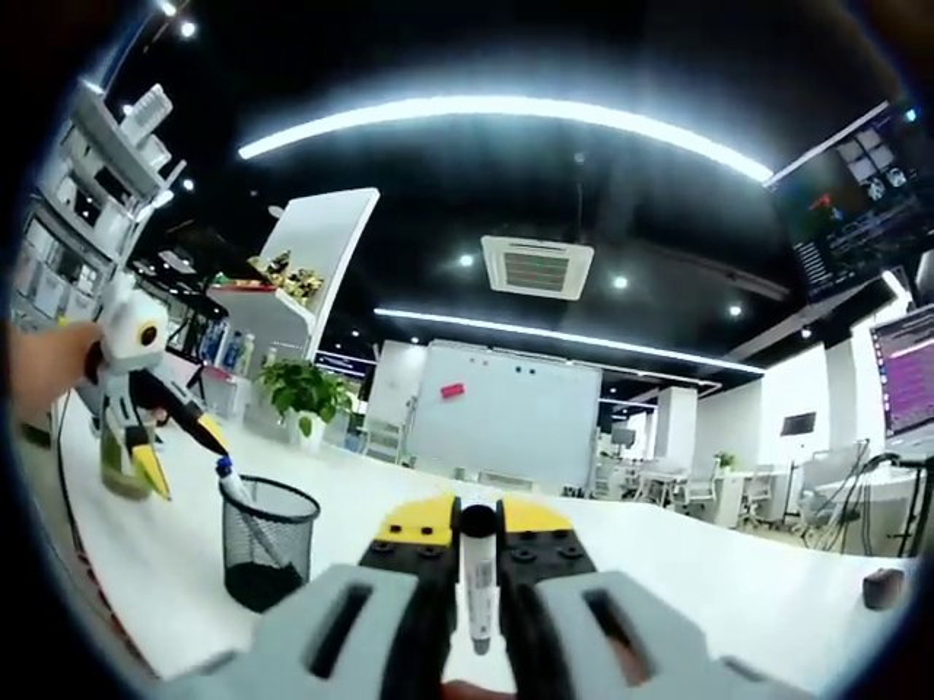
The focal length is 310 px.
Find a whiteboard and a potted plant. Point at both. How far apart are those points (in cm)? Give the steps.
Whiteboard: at (523, 416), depth ≈ 142.7 cm
Potted plant: at (307, 394), depth ≈ 87.2 cm
Difference in the image plane ≈ 77.6 cm
Depth difference = 142.7 − 87.2 = 55.5 cm
Distance = √(difference in the image plane² + depth difference²) = √(77.6² + 55.5²) = 95.4 cm
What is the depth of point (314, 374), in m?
0.913
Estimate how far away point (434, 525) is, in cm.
7.8
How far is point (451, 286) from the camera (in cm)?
412.9
